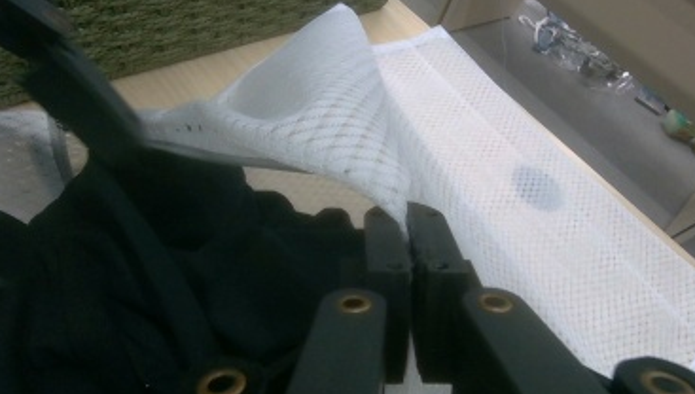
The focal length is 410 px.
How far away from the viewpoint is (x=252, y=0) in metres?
0.331

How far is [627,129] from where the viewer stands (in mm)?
2081

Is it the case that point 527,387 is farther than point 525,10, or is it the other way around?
point 525,10

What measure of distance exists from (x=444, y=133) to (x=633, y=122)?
91.36 inches

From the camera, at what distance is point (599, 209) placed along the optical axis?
1.186 ft

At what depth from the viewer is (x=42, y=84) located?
0.444 ft

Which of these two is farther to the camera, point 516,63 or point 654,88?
point 516,63

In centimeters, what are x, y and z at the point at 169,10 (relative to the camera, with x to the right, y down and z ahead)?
(-12.2, -12.8, 29.0)

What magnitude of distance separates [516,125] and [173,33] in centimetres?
31.1

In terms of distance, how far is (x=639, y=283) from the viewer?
0.322m

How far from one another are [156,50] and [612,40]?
1631 millimetres

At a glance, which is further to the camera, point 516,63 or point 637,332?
point 516,63

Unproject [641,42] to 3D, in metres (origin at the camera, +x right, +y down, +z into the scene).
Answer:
(1.006, -0.529, 1.376)

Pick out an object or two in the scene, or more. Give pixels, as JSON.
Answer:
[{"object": "white mesh fabric laundry bag", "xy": [493, 141]}]

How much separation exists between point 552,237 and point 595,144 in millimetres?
1921

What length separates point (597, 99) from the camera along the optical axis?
7.104ft

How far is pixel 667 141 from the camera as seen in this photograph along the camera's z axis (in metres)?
2.124

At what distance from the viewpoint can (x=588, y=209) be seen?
358 millimetres
